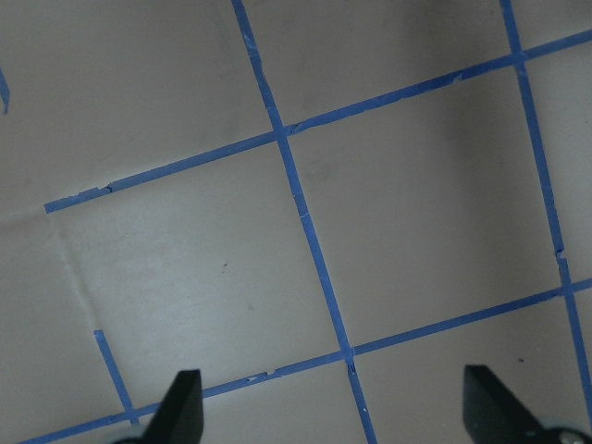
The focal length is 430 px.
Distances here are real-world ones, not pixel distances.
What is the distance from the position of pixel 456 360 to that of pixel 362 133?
0.849 ft

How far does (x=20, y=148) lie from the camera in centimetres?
42.3

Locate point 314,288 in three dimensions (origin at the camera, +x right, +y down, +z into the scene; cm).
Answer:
(1.8, 6.8, 44.5)

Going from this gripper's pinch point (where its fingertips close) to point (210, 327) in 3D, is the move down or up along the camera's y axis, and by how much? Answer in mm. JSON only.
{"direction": "down", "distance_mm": 54}

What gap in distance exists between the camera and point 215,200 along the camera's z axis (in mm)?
431

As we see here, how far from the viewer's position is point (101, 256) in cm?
44.1

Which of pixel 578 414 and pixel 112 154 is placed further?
pixel 578 414

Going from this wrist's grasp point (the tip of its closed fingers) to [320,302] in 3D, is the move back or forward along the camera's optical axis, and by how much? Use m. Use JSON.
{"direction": "forward", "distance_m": 0.287}

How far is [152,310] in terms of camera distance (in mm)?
450

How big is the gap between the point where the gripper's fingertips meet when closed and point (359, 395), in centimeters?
33.6

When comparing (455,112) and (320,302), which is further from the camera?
(320,302)

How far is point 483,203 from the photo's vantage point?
429mm

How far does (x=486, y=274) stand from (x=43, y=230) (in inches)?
17.85

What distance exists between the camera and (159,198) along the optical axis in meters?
0.431

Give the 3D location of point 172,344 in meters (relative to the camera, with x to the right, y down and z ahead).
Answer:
(-0.133, 0.130, 0.456)

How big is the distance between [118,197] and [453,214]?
33.6 centimetres

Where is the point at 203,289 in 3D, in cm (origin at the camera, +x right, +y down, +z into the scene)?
(-9.7, 7.0, 44.6)

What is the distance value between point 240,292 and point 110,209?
0.155m

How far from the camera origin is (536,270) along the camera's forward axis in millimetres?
440

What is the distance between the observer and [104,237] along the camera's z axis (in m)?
0.438

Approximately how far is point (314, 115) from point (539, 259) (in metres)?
0.272

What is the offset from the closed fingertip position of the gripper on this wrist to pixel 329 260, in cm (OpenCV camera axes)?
(2.1, -1.8, 28.0)

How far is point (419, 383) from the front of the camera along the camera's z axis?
1.515 ft

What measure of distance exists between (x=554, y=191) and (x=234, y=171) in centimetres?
31.8

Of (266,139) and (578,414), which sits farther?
(578,414)
